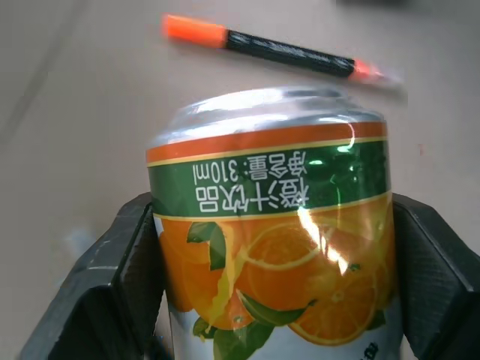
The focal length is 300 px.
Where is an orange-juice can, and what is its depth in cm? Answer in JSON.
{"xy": [273, 226], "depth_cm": 6.0}
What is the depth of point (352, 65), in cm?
18.1
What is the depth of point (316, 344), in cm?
6.1
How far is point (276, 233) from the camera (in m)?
0.06
